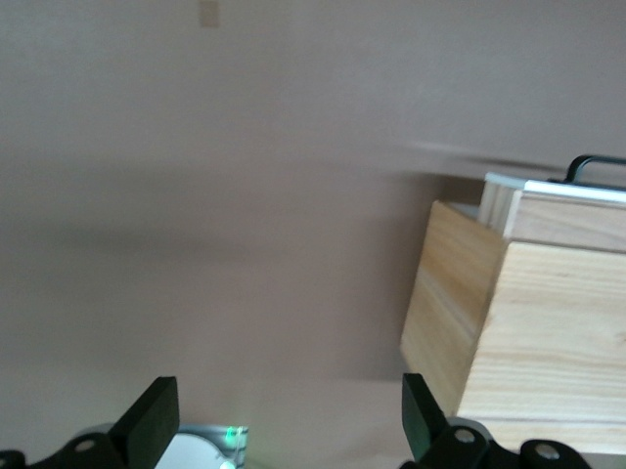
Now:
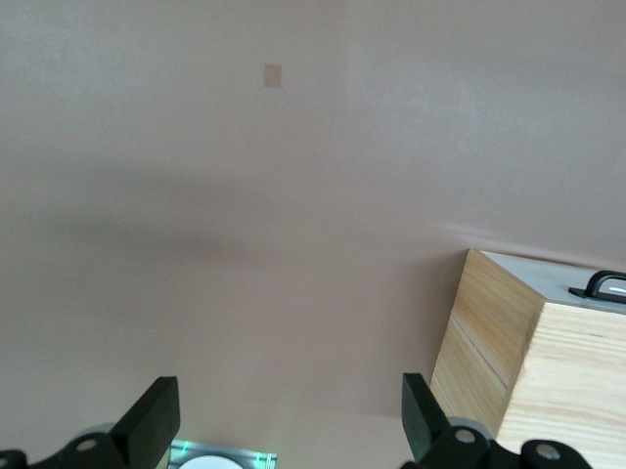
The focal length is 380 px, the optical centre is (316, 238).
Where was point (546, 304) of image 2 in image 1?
[510, 245]
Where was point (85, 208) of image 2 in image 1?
[9, 176]
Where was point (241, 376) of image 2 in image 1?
[203, 350]
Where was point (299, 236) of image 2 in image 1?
[253, 196]
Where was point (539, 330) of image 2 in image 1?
[504, 274]
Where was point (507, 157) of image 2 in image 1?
[468, 100]
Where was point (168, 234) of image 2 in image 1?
[108, 201]
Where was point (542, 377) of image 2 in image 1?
[509, 323]
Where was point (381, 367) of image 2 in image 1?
[350, 331]
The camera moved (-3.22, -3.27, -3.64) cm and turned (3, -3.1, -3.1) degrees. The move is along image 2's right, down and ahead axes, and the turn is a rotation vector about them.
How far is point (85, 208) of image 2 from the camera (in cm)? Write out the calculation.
In image 1: (9, 176)
Lens distortion: small
Corrected for the turn = (9, 176) rotated by (-3, 3.1, 3.1) degrees = (47, 183)
Parallax in x = 47 - 85 = -38 px
Pixels from centre = 47 - 316 = -269 px
Depth = (focal length * move right - pixels from centre * move ahead) / parallax = (380 * (-3.22) - (-269) * (-3.64)) / (-38) = (-1223.6 - 979.16) / (-38) = -2202.76 / (-38) = 58.0 cm
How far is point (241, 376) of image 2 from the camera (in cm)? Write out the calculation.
In image 1: (203, 350)
Lens distortion: small
Corrected for the turn = (203, 350) rotated by (-3, 3.1, 3.1) degrees = (217, 364)
Parallax in x = 217 - 241 = -24 px
Pixels from centre = 217 - 316 = -99 px
Depth = (focal length * move right - pixels from centre * move ahead) / parallax = (380 * (-3.22) - (-99) * (-3.64)) / (-24) = (-1223.6 - 360.36) / (-24) = -1583.96 / (-24) = 66.0 cm
